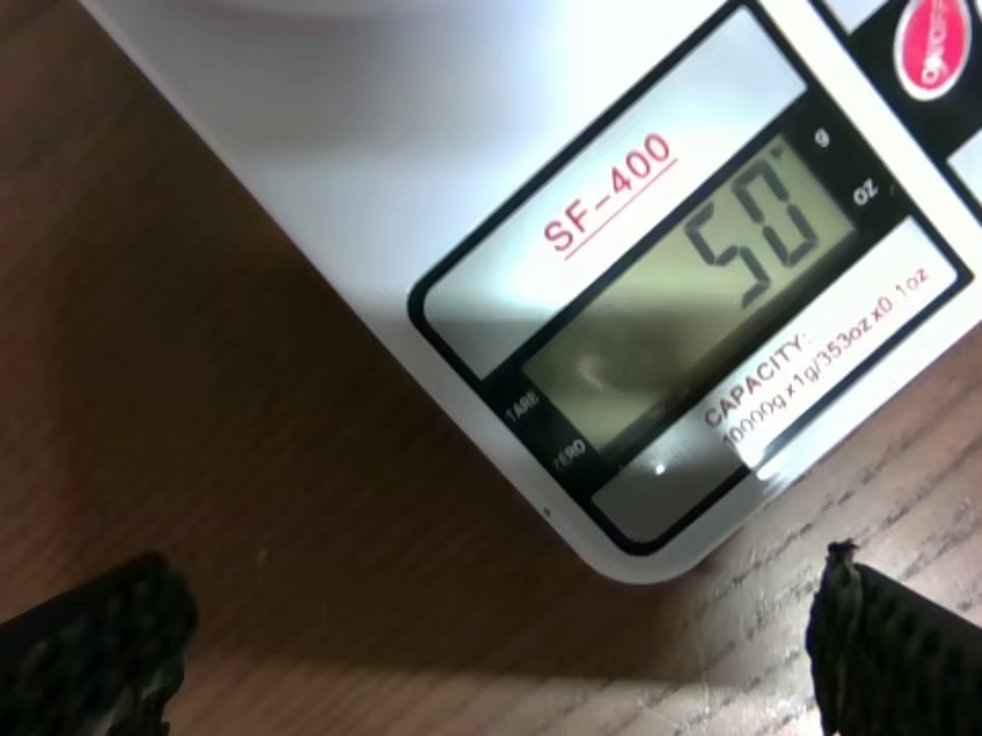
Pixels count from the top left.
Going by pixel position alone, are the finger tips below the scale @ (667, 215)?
Yes.

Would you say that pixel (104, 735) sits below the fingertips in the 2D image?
Yes.

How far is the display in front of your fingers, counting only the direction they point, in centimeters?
2.3 centimeters along the approach axis.

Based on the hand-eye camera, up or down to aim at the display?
Shift up, then it points at the display.

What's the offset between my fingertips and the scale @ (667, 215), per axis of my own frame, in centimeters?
About 2.5 centimeters right, 4.9 centimeters up and 2.8 centimeters forward.

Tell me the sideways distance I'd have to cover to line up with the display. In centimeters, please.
2.4 centimeters right, roughly.

